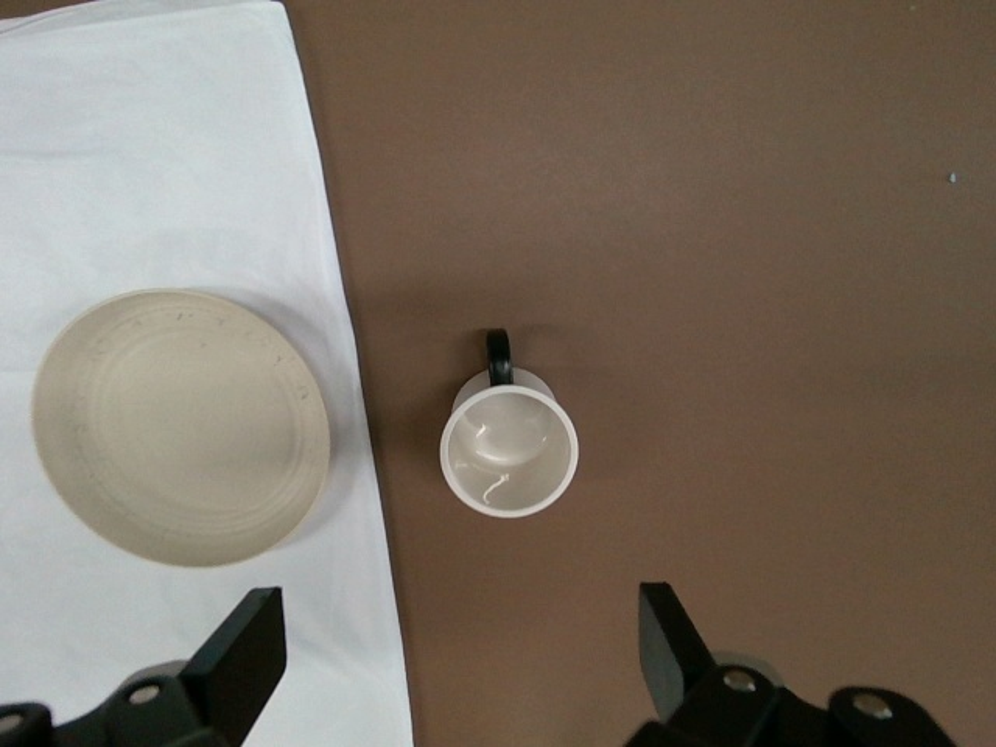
Figure out the distance from the fingertips to the mug. Answer in cm. Return JSON. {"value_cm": 32.3}
what correction lines the end effector up with the handle? horizontal and vertical
Answer in cm. Return JSON. Use signs: + is right and up. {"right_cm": 1.2, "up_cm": 4.4}
How far forward of the tool tip is the handle, along the tool axis? Answer in cm. Return JSON. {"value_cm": 27.6}
How far away does the plate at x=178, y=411 sit from the point where this was shot? Answer in cm. Return JSON. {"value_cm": 47.9}
Operator question: is the plate on the right of the gripper? Return JSON. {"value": false}
